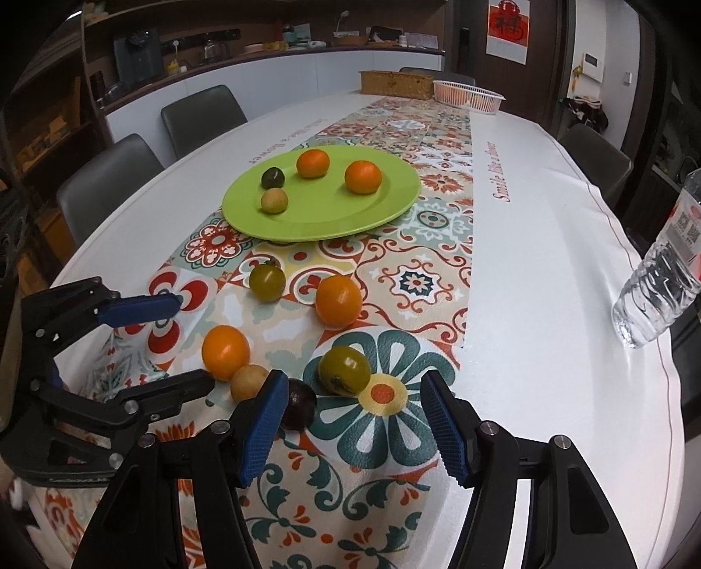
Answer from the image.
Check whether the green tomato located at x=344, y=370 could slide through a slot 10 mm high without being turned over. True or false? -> False
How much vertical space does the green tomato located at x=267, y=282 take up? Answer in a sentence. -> The green tomato located at x=267, y=282 rises 25 mm from the table.
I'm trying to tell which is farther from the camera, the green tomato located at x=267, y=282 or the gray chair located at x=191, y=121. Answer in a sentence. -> Ranking the green tomato located at x=267, y=282 and the gray chair located at x=191, y=121 by depth, the farther comes out as the gray chair.
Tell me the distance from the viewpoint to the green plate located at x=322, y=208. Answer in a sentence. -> The estimated depth of the green plate located at x=322, y=208 from the camera is 263 mm.
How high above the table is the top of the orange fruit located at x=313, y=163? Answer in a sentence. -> The top of the orange fruit located at x=313, y=163 is 37 mm above the table.
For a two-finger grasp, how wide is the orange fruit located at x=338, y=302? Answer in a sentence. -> To grasp the orange fruit located at x=338, y=302, the gripper must open about 30 mm.
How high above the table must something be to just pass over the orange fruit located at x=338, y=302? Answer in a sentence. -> The top of the orange fruit located at x=338, y=302 is 27 mm above the table.
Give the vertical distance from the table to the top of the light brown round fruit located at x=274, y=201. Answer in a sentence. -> The top of the light brown round fruit located at x=274, y=201 is 29 mm above the table.
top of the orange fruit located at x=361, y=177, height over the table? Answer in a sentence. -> Measured up from the table, the highest point of the orange fruit located at x=361, y=177 is at 37 mm.
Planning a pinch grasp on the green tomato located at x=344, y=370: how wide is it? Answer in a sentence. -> Width-wise, the green tomato located at x=344, y=370 comes in at 28 mm.
